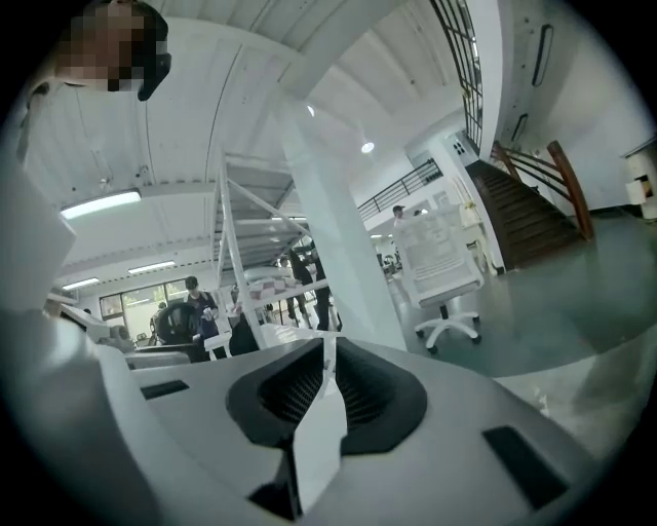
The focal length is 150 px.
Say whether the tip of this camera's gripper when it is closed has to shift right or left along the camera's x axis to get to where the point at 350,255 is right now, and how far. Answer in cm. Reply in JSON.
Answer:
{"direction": "right", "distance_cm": 11.4}

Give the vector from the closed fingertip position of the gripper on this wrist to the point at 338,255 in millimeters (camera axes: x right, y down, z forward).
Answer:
(57, -85, 683)

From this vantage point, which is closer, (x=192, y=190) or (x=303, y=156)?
(x=303, y=156)

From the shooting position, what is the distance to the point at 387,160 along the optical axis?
16.574ft

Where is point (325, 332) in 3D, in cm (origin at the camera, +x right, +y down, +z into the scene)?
(-2.1, 57.6, 119.7)

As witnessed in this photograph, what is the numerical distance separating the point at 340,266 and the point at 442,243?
657mm

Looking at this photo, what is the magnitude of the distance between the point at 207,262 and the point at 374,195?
6.524 m

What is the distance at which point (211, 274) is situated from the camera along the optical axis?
14.135 ft

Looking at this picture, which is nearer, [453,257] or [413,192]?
[453,257]

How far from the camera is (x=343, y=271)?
78.3 cm

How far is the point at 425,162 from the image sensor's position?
433.7cm

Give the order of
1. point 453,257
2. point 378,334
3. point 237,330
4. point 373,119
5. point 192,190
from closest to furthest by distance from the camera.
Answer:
1. point 237,330
2. point 378,334
3. point 453,257
4. point 192,190
5. point 373,119

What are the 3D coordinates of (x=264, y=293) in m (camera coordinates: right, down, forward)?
(-0.336, 0.166, 0.769)

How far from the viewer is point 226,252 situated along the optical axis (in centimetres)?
96.1

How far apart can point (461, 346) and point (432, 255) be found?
64.4 centimetres

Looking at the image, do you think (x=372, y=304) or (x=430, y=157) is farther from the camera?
(x=430, y=157)

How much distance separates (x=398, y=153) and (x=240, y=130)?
5673mm

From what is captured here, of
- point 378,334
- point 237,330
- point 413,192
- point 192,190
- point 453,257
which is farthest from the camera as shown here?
point 413,192

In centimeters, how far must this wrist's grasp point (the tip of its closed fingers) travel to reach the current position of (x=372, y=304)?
69.2

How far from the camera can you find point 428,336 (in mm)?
1071

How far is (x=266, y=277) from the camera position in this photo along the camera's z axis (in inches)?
42.35

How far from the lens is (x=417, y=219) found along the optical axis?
2.691 ft

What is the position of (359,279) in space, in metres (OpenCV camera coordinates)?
(0.152, 0.089, 0.739)

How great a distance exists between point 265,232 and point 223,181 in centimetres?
40.7

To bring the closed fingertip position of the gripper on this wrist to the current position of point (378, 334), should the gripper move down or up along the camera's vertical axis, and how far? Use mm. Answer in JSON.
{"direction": "down", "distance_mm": 307}

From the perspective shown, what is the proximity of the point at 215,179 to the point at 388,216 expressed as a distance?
5.629 m

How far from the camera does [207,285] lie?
163.46 inches
